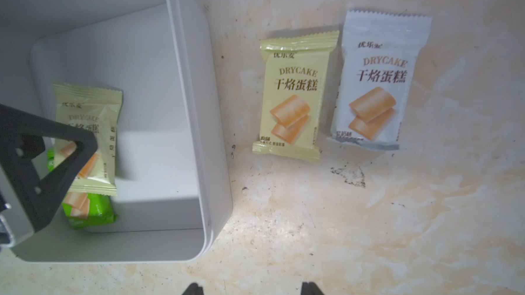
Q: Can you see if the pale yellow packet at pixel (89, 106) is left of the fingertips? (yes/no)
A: yes
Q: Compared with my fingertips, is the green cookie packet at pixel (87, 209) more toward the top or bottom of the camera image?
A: The green cookie packet at pixel (87, 209) is closer to the top edge than the fingertips.
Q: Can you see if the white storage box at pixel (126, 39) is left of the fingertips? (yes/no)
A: yes
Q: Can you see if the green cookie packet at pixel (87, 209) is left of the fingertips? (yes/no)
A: yes
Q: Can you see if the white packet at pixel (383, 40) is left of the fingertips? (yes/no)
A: no
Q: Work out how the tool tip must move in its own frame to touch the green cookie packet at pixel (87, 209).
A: You'd move 159 mm left, 26 mm down and 89 mm forward.
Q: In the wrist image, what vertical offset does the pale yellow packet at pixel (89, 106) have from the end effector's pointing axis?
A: I'd say 57 mm up.
